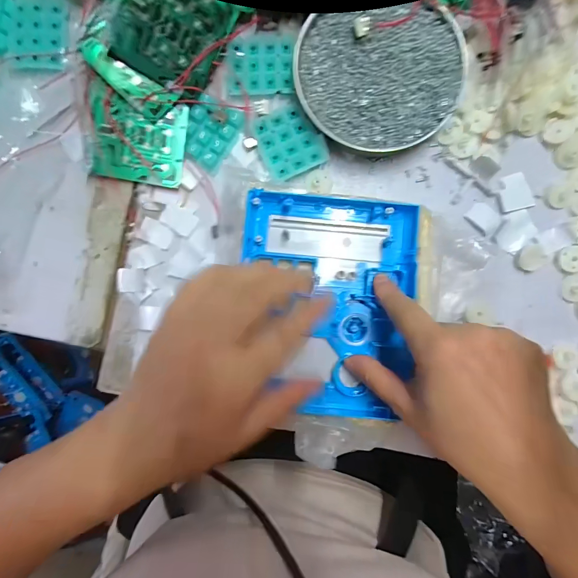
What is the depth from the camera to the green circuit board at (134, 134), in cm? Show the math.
Edge pixels: (97, 75), (97, 175)
Actual size parallel to the image plane ≈ 8.2 cm
Size in pixels = 175 - 75 = 100 px
Focal length ≈ 340 px
Distance from the camera = focal length * actual size / size in pixels = 340 * 8.2 / 100 = 27.9 cm
